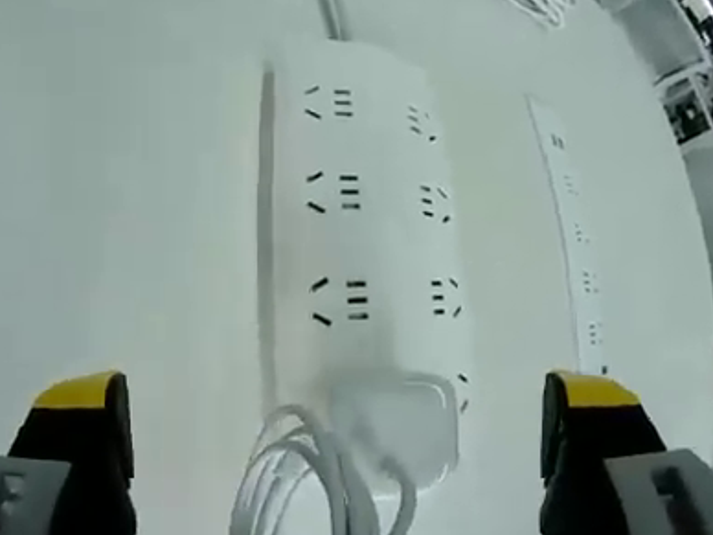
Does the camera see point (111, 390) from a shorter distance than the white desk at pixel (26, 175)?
yes
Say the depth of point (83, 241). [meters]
Depth: 0.135 meters.
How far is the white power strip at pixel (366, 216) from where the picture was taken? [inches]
About 6.4 inches.
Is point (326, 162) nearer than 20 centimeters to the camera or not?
yes
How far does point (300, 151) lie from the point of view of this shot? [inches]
Around 6.5 inches.
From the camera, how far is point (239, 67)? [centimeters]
Depth: 18.2 centimeters.
